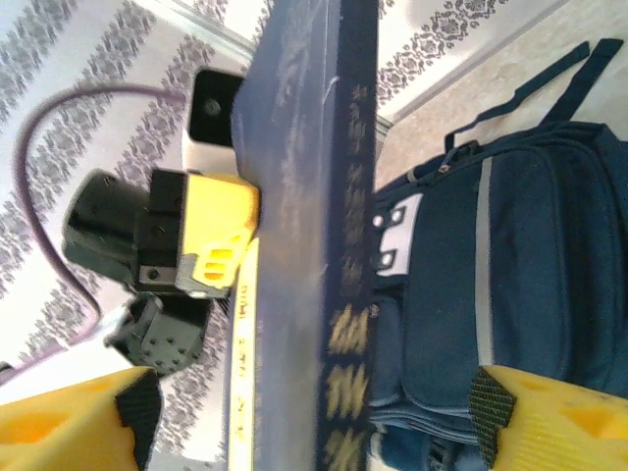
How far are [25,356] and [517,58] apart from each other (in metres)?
0.950

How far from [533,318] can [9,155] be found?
86.8cm

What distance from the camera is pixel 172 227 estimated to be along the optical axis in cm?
20.8

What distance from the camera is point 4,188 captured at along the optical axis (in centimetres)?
69.9

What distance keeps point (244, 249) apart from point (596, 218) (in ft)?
0.876

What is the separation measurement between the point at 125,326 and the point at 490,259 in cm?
30.4

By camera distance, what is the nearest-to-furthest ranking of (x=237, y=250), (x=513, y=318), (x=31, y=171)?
(x=237, y=250) → (x=513, y=318) → (x=31, y=171)

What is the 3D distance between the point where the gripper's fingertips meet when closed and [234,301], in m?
0.088

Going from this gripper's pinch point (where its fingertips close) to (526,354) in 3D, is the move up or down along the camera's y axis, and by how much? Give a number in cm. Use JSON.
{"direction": "down", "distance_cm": 4.7}

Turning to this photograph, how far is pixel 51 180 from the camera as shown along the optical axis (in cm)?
72.7

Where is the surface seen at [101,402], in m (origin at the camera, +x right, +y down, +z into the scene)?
(-0.040, 0.031, 0.072)

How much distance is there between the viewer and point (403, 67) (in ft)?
2.543

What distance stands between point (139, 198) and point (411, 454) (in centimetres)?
35.1

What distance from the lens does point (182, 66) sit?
0.835m

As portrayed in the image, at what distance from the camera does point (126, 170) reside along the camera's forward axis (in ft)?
2.544

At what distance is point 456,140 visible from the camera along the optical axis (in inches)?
24.28

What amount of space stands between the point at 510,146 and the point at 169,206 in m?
0.310

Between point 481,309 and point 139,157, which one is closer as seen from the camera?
point 481,309

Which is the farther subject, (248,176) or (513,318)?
(513,318)

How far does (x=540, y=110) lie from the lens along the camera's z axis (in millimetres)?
469

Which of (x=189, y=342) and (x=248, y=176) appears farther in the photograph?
(x=189, y=342)

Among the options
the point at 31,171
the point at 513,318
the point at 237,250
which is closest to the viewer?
the point at 237,250

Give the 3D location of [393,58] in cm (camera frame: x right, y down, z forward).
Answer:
(15.9, -36.2, 76.6)

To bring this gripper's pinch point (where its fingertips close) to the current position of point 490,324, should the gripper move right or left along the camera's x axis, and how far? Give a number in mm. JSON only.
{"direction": "right", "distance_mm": 136}

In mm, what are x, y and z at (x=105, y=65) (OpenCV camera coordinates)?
(-426, -357, 780)

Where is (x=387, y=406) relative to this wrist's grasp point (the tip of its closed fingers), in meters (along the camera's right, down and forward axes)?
(0.076, 0.140, 0.310)

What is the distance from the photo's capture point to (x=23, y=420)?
70mm
